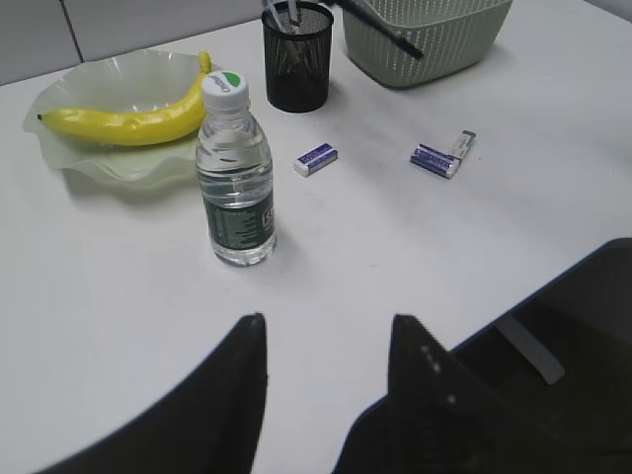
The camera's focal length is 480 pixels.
Question: With the gripper opened to 5.6 centimeters, will the white cap @ <224, 88> fit between the fingers?
Answer: Yes.

Question: With the gripper opened to 10 centimeters, will the bottle @ <233, 160> fit between the fingers?
Answer: Yes.

Question: How much distance lies between the white cap @ <224, 88> and the basket @ <455, 32>, point to point? In cm, please.
Answer: 37.9 centimeters.

